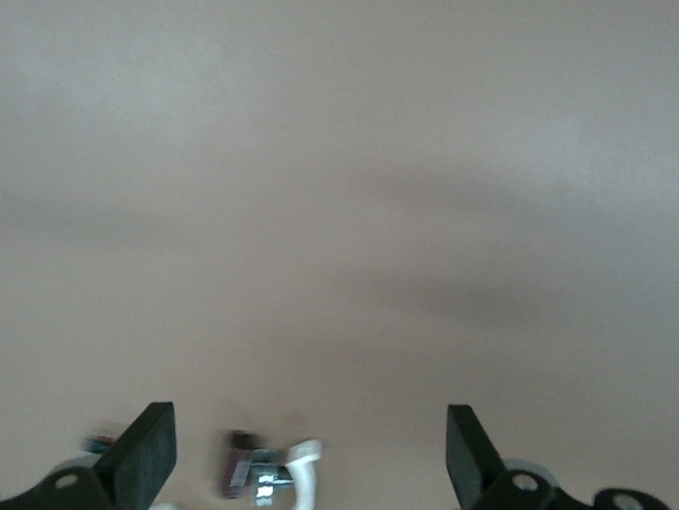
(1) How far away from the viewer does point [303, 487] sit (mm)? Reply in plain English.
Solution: In this image, the depth of point [303, 487] is roughly 478 millimetres.
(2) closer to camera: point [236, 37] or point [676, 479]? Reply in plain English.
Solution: Depth-wise, of point [236, 37] and point [676, 479], the nearer is point [236, 37].
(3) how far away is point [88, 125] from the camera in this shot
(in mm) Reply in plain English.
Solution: Looking through the camera, point [88, 125] is about 390 millimetres away.
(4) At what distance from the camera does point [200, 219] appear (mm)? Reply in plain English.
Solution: Relative to the camera, point [200, 219] sits at a depth of 413 millimetres.
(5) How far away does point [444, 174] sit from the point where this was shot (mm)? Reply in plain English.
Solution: Point [444, 174] is at a depth of 408 millimetres.
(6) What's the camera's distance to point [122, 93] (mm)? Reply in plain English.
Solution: The camera sees point [122, 93] at a depth of 384 millimetres.
